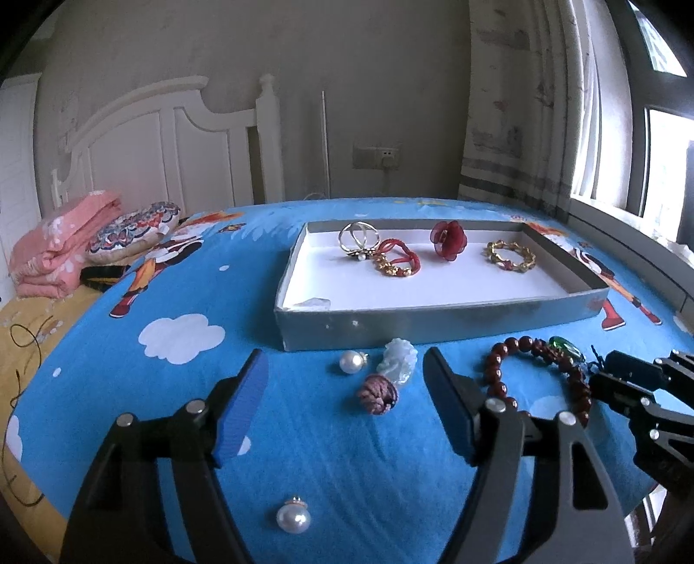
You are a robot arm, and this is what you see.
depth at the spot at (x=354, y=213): 44.3 centimetres
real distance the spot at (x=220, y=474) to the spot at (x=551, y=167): 74.4 centimetres
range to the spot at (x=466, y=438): 6.4 centimetres
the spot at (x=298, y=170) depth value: 91.8 centimetres
